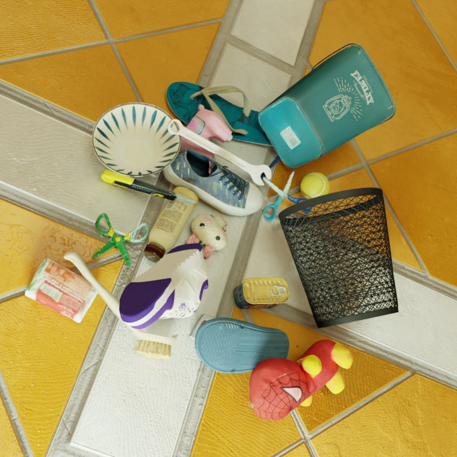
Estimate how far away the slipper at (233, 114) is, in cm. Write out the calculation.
Edge pixels: (166, 98), (263, 130)
Physical size parallel to the image plane ≈ 23.1 cm
Size in the image = sqrt((263 - 166)^2 + (130 - 98)^2) = 102 px
Focal length ≈ 580 px
Depth = focal length * physical size / size in the image = 580 * 23.1 / 102 = 131.4 cm
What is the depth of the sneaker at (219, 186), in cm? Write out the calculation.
Edge pixels: (173, 160), (260, 209)
Physical size parallel to the image plane ≈ 20.8 cm
Size in the image = sqrt((260 - 173)^2 + (209 - 160)^2) = 100 px
Depth = focal length * physical size / size in the image = 580 * 20.8 / 100 = 120.6 cm
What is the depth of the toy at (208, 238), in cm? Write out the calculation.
Edge pixels: (206, 214), (206, 258)
Physical size parallel to the image plane ≈ 9.1 cm
Size in the image = 258 - 214 = 44 px
Depth = focal length * physical size / size in the image = 580 * 9.1 / 44 = 120.0 cm
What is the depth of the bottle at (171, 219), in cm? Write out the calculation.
Edge pixels: (187, 188), (150, 260)
Physical size parallel to the image plane ≈ 16.3 cm
Size in the image = sqrt((187 - 150)^2 + (260 - 188)^2) = 81 px
Depth = focal length * physical size / size in the image = 580 * 16.3 / 81 = 116.7 cm
